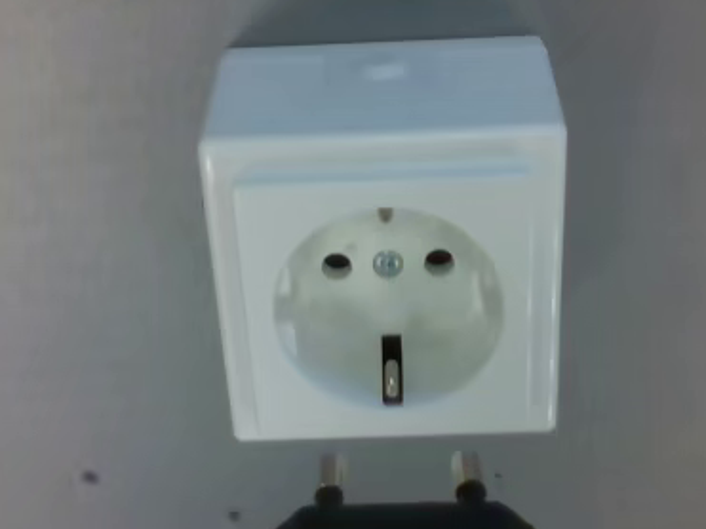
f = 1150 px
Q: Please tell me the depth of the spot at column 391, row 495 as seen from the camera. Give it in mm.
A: roughly 280 millimetres
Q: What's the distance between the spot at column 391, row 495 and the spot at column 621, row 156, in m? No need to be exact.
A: roughly 0.10 metres
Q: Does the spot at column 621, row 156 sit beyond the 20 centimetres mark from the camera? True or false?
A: true
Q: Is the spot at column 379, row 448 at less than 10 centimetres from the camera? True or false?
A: false
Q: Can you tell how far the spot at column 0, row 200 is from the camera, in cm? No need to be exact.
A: roughly 25 centimetres
